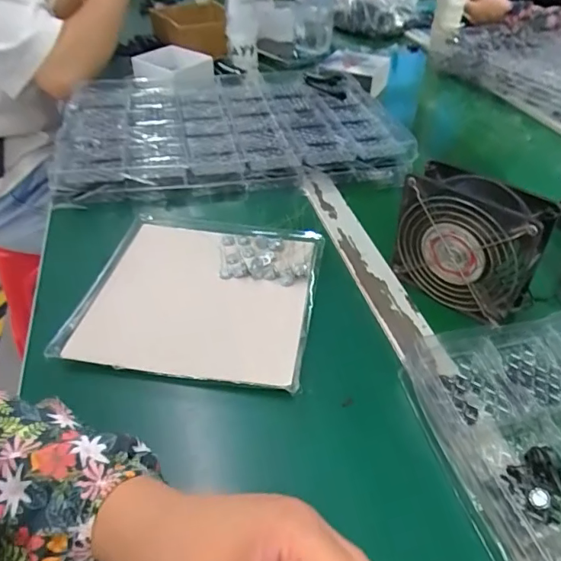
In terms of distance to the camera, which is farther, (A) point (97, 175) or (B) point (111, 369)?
(A) point (97, 175)

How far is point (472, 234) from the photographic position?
1.332 feet

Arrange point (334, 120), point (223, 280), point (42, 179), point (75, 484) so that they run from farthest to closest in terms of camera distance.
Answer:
point (42, 179)
point (334, 120)
point (223, 280)
point (75, 484)

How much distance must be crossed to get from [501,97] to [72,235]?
802 millimetres

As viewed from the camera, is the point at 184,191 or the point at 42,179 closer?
the point at 184,191

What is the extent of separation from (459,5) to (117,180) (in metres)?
0.931

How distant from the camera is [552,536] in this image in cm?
28.3

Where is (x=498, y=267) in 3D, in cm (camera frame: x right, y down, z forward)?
(18.3, -1.1, 40.3)

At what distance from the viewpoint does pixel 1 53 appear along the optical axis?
0.775 meters

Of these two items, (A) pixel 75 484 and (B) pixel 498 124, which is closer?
(A) pixel 75 484

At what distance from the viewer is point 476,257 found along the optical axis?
0.415 meters

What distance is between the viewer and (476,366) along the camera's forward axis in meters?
0.373

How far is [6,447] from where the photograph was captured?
0.256 meters

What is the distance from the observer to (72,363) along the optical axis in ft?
1.257

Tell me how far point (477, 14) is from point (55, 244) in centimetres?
122.4

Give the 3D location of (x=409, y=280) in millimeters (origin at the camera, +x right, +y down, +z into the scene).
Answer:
(131, 0, 488)

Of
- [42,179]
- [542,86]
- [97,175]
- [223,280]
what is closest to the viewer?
[223,280]

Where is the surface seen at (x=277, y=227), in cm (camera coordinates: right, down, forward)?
(-0.4, -5.7, 51.9)

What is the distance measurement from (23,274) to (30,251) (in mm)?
97

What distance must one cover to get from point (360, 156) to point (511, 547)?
0.457m

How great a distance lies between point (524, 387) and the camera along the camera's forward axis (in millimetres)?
362

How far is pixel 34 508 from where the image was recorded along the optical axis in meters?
0.231

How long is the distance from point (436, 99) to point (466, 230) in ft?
2.770
